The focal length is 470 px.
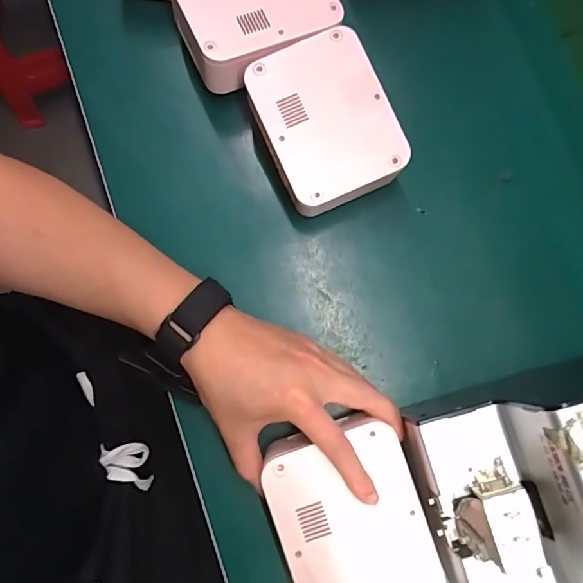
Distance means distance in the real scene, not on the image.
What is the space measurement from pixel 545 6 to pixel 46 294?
1.719 feet

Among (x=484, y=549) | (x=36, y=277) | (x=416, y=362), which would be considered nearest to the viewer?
(x=484, y=549)

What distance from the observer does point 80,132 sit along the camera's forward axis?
1185 mm

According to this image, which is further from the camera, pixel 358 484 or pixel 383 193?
pixel 383 193

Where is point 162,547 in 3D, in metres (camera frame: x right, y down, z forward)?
(-0.128, 0.255, 0.469)

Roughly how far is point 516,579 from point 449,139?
342 mm

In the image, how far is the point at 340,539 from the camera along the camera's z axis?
12.71 inches

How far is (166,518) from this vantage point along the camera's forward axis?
1.558 feet

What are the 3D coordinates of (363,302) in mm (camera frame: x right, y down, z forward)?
(61, 9, 402)

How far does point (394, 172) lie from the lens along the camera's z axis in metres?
0.37

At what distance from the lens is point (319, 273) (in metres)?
0.40

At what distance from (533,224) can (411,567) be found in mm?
295

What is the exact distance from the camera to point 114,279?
0.32 m

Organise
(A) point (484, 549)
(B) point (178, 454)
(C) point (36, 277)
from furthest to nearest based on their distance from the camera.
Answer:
(B) point (178, 454) > (C) point (36, 277) > (A) point (484, 549)

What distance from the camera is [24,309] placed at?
445mm

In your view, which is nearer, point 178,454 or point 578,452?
point 578,452

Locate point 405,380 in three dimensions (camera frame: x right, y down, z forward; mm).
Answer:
(95, 73, 392)

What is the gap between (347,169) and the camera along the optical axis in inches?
14.51

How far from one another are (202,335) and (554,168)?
1.122 feet

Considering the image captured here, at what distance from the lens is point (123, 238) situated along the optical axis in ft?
1.10

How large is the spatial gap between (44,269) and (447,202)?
329mm

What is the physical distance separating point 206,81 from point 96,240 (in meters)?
0.17

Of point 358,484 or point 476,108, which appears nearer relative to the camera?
point 358,484
